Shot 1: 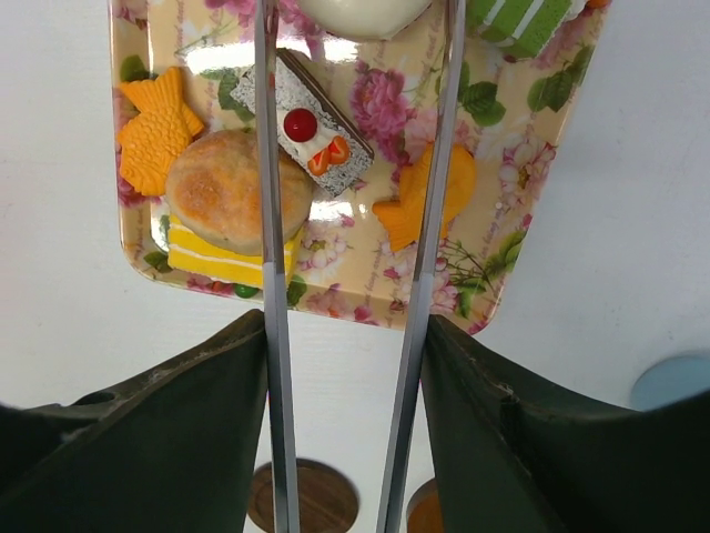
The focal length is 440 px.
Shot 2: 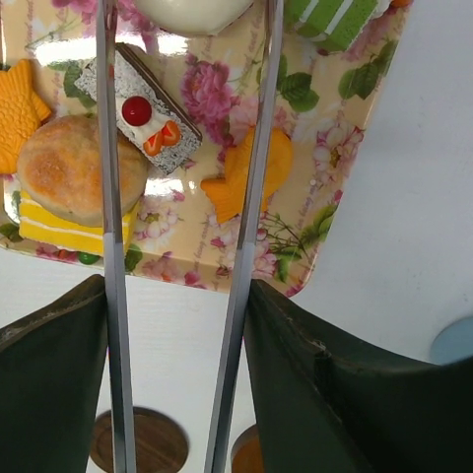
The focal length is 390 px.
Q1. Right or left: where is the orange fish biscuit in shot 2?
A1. left

